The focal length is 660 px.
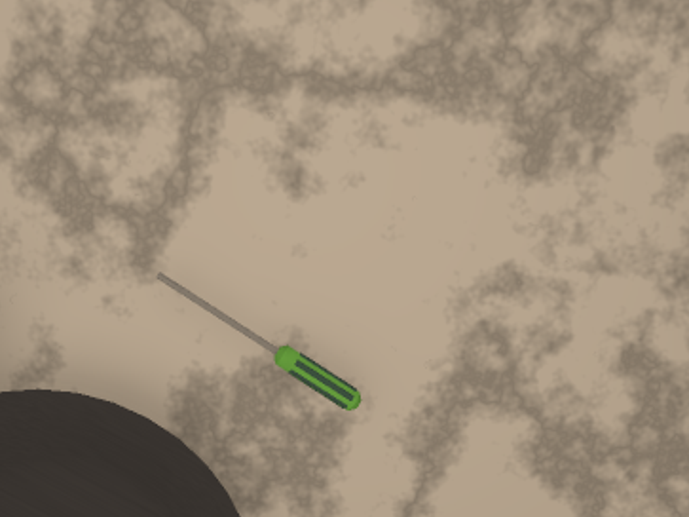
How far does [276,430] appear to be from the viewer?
0.333 meters

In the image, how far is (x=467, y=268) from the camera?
327 millimetres

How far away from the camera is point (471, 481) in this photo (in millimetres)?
341

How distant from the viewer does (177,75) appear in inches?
12.13

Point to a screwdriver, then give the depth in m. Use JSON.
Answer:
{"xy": [287, 358], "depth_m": 0.316}

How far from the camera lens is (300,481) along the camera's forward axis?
1.105 feet

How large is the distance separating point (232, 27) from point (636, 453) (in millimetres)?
290

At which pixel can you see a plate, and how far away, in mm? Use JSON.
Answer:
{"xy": [29, 510], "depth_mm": 328}

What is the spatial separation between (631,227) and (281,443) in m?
0.202

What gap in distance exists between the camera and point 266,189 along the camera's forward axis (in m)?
0.317

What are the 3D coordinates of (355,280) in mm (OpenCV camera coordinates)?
(5, 11, 325)

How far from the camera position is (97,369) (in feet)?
1.063

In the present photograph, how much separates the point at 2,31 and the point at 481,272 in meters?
0.254

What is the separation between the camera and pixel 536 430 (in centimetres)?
33.9

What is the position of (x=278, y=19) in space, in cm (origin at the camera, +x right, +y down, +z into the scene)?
(-3.1, -11.0, 30.7)
